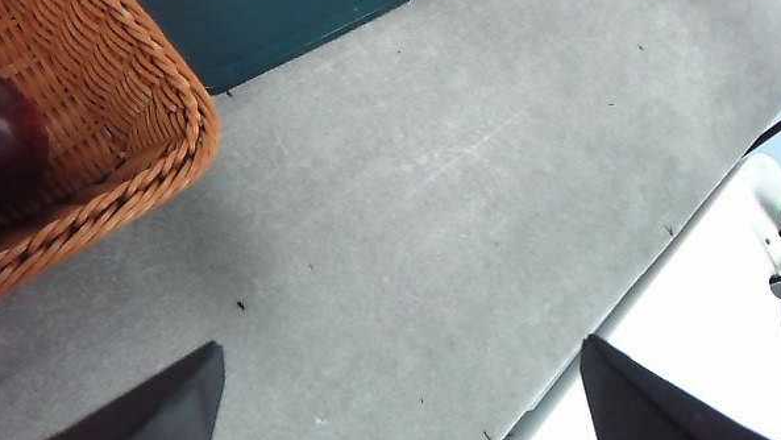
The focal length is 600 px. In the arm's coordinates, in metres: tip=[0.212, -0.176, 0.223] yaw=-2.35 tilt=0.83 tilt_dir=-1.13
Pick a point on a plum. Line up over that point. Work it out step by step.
Plum: at (3, 146)
Going straight down, the gripper lands at: (266, 425)
Gap right in the image ≈ -0.122 m
Gap up in the image ≈ 0.100 m
Image right, in the arm's axes = (cos(yaw), sin(yaw)) = (cos(-2.35), sin(-2.35)) = (-0.703, -0.711)
Image up, in the arm's axes = (-sin(yaw), cos(yaw)) = (0.711, -0.703)
Move = gap right * image right + gap up * image up = -0.122 * (-0.703, -0.711) + 0.100 * (0.711, -0.703) = (0.157, 0.016) m
Target = tip + move = (0.212, -0.176) + (0.157, 0.016) = (0.369, -0.160) m
Length of the move = sqrt(0.157^2 + 0.016^2) = 0.158 m
Lined up already (within 0.02 m)? 0.158 >= 0.02, so no
